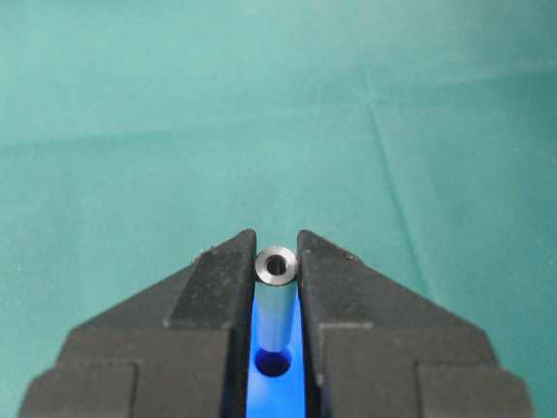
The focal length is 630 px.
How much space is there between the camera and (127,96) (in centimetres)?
35.9

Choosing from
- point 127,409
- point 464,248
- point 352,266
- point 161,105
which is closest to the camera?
point 127,409

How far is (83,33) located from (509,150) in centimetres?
25.8

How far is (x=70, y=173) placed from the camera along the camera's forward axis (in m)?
0.33

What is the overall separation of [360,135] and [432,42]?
0.283 ft

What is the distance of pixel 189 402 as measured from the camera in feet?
0.26

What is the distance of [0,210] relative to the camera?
0.32 m

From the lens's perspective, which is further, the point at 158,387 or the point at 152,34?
the point at 152,34

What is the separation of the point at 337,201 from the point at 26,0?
0.24 meters

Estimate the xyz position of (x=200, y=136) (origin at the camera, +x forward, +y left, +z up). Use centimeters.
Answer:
(34.3, 4.2, 3.9)

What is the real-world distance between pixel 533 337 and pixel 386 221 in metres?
0.09

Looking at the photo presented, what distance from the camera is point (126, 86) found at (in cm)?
36.3

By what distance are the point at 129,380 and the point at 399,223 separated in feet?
0.80

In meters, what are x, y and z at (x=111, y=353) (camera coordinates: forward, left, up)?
(0.086, 0.023, -0.020)

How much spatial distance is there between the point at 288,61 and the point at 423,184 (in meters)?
0.11

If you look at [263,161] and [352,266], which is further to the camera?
[263,161]

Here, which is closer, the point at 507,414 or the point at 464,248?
the point at 507,414

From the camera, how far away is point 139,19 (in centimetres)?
39.4

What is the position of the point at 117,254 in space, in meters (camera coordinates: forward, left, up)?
(0.303, 0.077, -0.022)

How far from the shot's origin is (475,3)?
0.40 m

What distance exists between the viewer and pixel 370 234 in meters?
0.31

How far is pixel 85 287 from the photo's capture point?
293mm

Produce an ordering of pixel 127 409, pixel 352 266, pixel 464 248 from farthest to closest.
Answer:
pixel 464 248 > pixel 352 266 > pixel 127 409
